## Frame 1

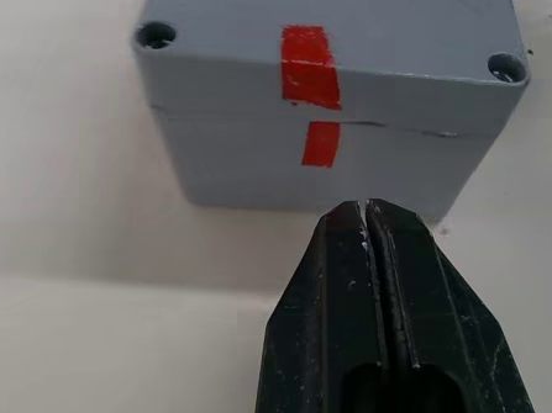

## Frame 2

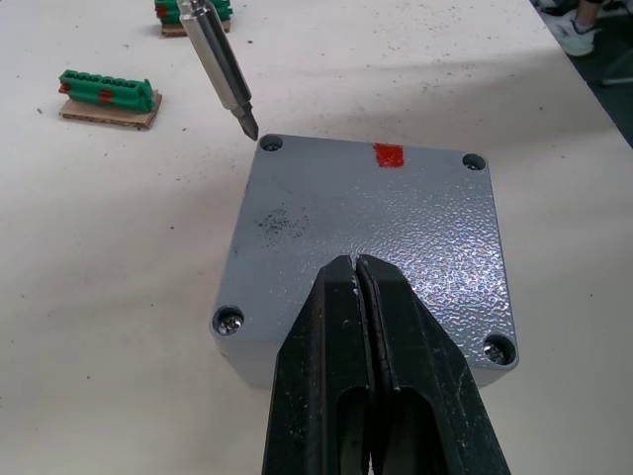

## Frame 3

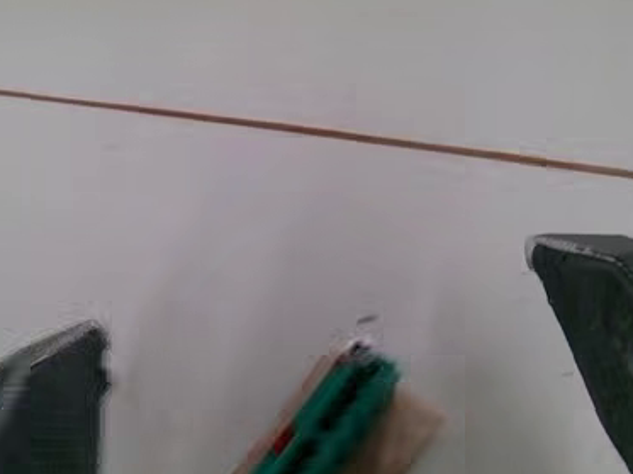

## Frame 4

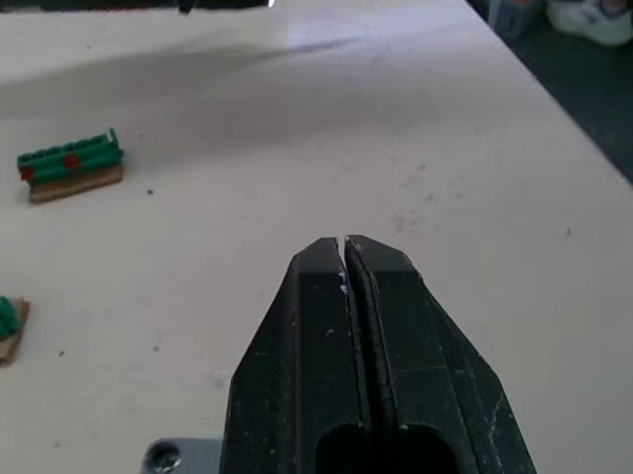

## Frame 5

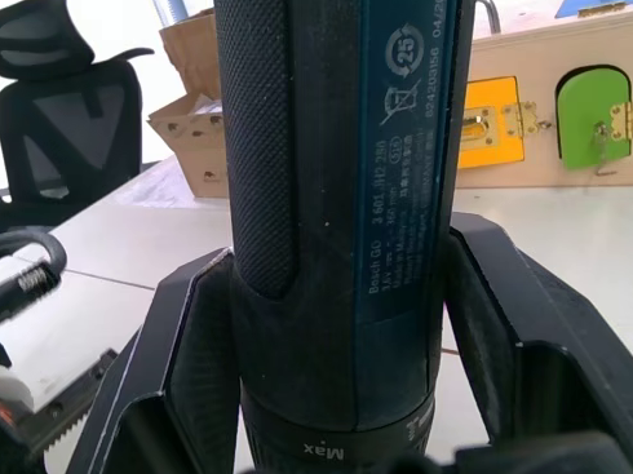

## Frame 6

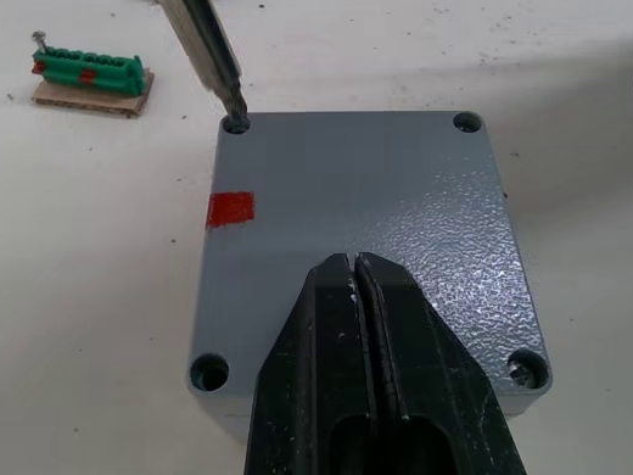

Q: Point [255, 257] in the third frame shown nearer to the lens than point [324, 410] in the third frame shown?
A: nope
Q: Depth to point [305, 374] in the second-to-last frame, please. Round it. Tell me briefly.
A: 8 centimetres from the camera.
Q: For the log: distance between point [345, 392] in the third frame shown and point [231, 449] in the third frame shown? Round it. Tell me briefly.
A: That's roughly 3 centimetres.
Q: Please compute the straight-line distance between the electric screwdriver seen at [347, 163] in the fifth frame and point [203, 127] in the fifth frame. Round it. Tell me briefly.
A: About 50 centimetres apart.
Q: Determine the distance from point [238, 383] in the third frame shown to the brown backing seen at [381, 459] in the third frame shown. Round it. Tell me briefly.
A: approx 4 centimetres
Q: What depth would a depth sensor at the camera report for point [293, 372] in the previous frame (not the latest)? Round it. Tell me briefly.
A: That's 8 centimetres.
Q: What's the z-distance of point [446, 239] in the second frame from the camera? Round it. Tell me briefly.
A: It's 11 centimetres away.
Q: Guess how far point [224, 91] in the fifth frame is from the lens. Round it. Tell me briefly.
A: Depth: 7 centimetres.
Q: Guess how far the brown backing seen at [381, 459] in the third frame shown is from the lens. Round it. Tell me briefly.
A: Roughly 13 centimetres from the viewpoint.
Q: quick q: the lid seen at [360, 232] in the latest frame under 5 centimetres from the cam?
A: nope
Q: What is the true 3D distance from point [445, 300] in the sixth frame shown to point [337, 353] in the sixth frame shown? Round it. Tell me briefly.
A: Roughly 4 centimetres.
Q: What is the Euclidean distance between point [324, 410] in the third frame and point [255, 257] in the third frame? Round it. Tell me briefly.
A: Estimated: 6 centimetres.
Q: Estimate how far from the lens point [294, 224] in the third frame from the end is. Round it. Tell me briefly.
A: Close to 25 centimetres.
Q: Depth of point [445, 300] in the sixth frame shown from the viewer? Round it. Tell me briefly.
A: Around 10 centimetres.
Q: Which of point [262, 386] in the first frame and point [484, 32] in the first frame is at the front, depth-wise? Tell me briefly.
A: It looks like point [262, 386] in the first frame is nearer.
